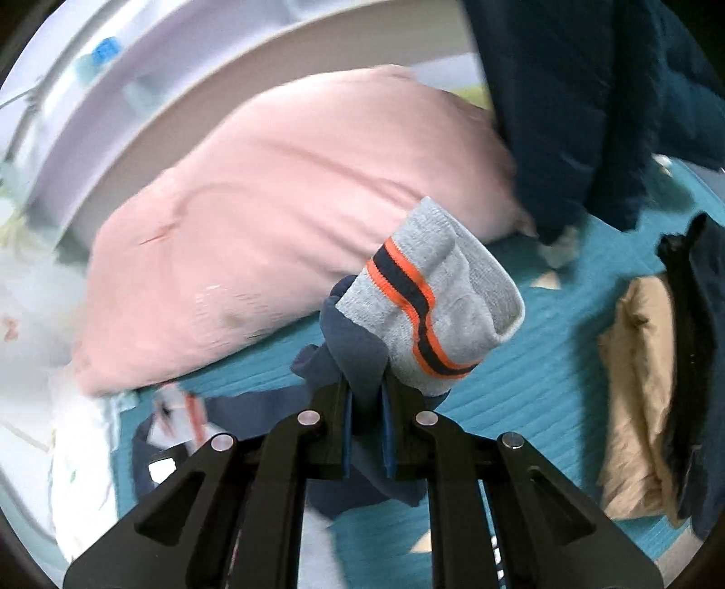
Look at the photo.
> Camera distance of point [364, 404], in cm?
10.5
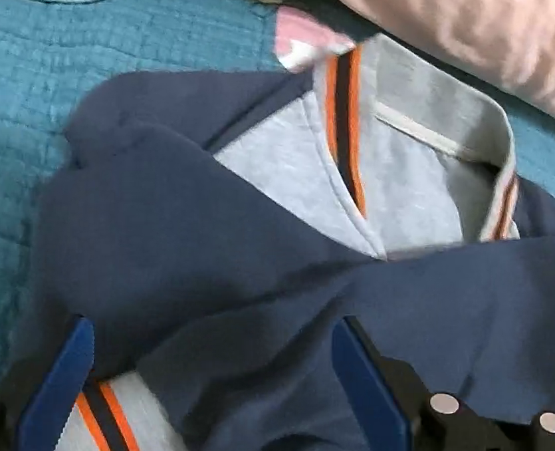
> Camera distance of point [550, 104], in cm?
23.0
